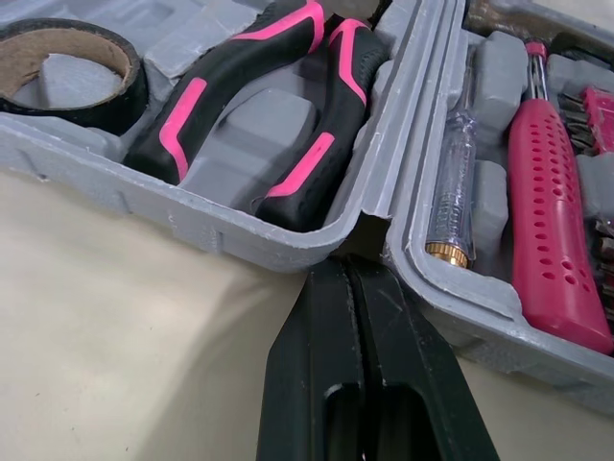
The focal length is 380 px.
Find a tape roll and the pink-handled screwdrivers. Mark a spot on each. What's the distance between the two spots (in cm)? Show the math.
Tape roll: pixel (135, 91), depth ≈ 10.3 cm
Pink-handled screwdrivers: pixel (556, 221), depth ≈ 10.1 cm
Offset across the image ≈ 12.0 cm
Depth offset = 10.3 - 10.1 = 0.2 cm
Distance = sqrt(offset across the image^2 + depth offset^2) = sqrt(12.0^2 + 0.2^2) = 12.0 cm
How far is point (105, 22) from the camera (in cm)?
12.5
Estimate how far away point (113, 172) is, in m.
0.078
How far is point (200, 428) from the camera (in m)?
0.077
